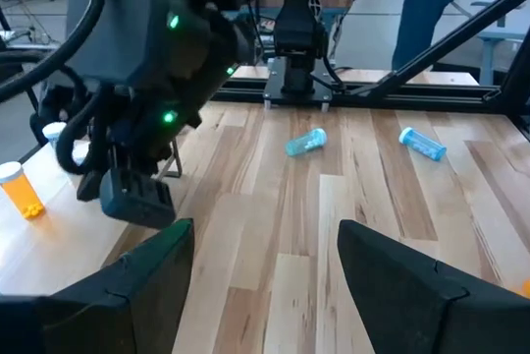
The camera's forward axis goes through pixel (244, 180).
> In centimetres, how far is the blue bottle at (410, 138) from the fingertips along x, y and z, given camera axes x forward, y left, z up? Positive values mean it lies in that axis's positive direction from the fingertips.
(36.9, -24.3, 8.2)
